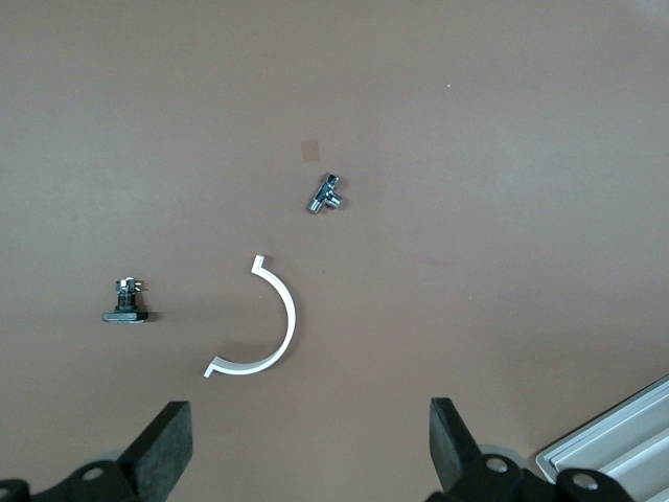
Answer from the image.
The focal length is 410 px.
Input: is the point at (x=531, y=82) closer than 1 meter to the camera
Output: Yes
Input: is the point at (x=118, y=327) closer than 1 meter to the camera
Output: Yes
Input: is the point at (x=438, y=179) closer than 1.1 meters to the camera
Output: Yes
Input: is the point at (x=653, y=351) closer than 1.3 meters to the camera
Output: Yes
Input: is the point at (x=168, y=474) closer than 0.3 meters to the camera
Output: Yes
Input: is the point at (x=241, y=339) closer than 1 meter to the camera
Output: Yes
